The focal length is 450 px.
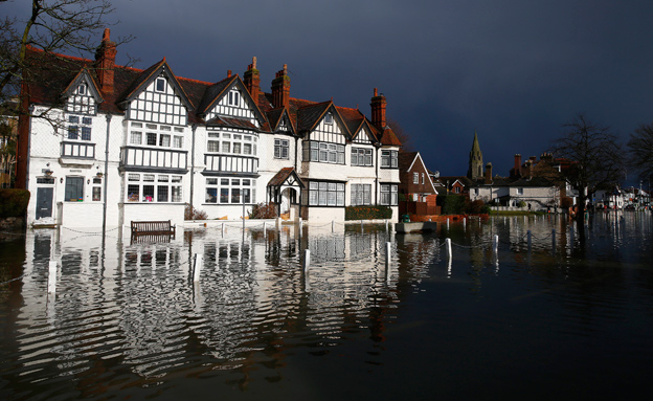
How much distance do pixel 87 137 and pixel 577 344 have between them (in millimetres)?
29954

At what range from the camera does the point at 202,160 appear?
1324 inches

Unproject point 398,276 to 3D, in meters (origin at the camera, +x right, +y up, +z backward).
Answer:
(2.19, -2.34, -13.70)

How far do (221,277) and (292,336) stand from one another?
18.6ft

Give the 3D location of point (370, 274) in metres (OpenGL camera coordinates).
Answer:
(1.39, -2.32, -14.01)

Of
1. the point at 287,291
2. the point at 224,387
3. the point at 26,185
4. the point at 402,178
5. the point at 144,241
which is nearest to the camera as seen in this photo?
the point at 224,387

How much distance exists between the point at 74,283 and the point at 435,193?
4987 centimetres

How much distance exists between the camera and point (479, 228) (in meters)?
37.6

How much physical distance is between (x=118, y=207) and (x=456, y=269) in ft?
78.0

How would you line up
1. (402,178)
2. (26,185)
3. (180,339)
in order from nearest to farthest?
(180,339)
(26,185)
(402,178)

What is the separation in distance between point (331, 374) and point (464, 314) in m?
4.18

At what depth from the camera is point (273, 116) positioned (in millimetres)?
37906

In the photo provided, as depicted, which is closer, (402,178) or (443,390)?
(443,390)

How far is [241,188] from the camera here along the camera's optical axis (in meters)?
35.2

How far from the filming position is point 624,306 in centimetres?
1033

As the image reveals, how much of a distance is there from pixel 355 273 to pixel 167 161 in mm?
21279

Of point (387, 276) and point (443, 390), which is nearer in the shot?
point (443, 390)

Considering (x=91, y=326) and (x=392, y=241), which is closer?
(x=91, y=326)

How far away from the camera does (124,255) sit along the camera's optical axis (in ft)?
55.6

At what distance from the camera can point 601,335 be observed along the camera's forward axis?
8164mm

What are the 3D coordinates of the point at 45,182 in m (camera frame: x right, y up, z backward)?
(-17.51, 1.11, -27.91)

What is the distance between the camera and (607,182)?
40.2 m

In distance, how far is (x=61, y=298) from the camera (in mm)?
10180
